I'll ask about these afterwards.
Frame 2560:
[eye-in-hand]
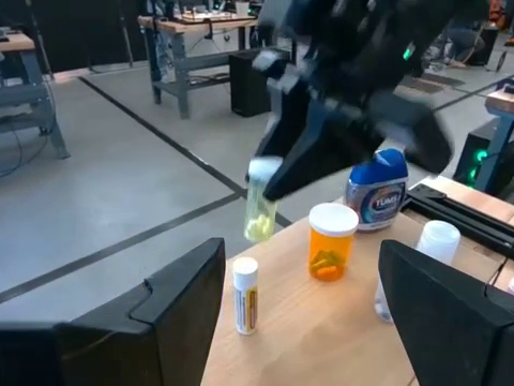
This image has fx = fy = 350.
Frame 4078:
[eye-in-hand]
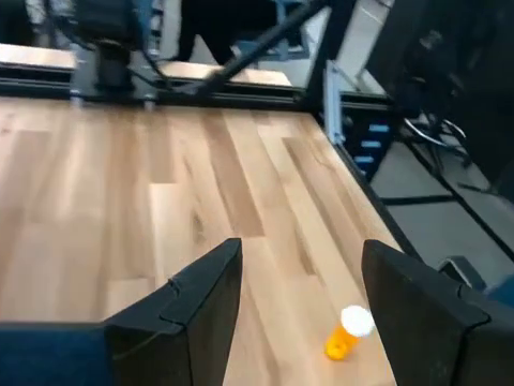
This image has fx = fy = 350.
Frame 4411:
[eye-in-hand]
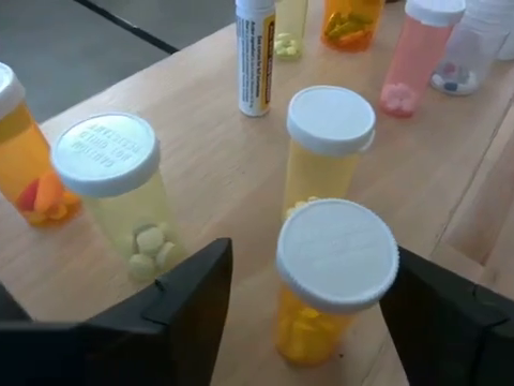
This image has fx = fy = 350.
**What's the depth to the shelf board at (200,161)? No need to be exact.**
18cm

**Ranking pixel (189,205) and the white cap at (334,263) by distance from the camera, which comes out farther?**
pixel (189,205)

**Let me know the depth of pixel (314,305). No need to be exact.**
7cm

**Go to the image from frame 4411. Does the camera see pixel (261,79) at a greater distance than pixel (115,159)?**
yes

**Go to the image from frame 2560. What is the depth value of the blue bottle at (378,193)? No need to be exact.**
37cm

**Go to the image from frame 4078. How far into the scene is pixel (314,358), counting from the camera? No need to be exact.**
33cm

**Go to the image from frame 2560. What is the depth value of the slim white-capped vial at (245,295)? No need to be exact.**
26cm

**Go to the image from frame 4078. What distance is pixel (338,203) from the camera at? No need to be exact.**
51cm

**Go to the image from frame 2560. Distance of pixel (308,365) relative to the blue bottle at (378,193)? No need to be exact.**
19cm

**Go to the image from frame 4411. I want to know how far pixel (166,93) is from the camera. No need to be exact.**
21cm

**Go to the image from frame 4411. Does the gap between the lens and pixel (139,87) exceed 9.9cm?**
yes

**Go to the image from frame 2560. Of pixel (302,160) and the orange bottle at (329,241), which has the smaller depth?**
pixel (302,160)

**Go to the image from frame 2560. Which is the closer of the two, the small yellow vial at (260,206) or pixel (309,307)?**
the small yellow vial at (260,206)

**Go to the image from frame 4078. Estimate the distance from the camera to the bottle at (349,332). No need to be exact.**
30cm

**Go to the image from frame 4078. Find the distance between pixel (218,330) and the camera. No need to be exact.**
7cm

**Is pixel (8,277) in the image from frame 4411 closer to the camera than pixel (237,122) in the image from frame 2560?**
yes

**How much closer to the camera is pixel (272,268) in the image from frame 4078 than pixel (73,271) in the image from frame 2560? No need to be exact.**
132cm

